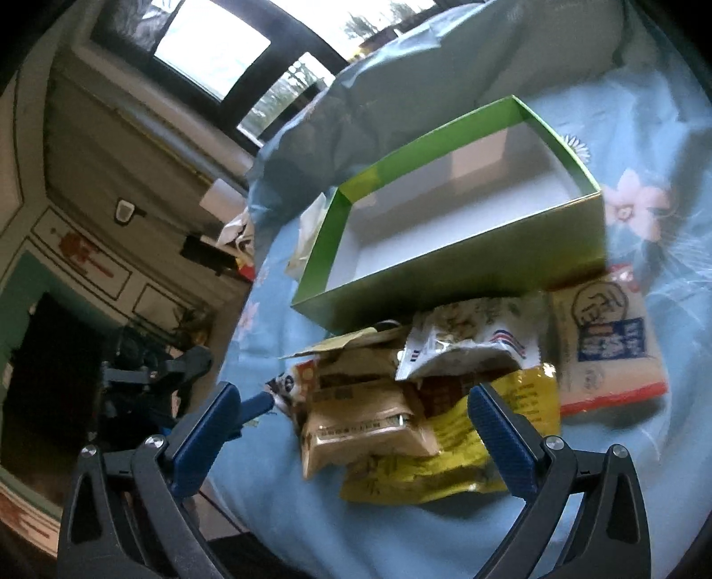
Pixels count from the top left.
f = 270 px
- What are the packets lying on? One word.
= Cloth
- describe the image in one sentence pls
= A wrist-camera view of a gripper over a blue floral cloth, with several packets lying beside an open, empty green box, and a room and window behind.
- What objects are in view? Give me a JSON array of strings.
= ["green box", "brown packet", "yellow packet", "white packet", "packet with blue label", "blue floral cloth", "gripper fingers", "window", "curtain"]
- please estimate depth for pixel x=306, y=433
Answer in cm. Round it.
= 16
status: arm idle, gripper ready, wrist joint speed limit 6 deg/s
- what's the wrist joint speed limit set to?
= The wrist joint speed limit is 6 deg/s.
- So which is further, pixel x=291, y=340 or the tan packet at x=356, y=414?
= pixel x=291, y=340
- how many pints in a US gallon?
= There are 8 US pints in a US gallon.
- Report the depth value at the point at x=423, y=80. Answer in cm. Round it.
= 37
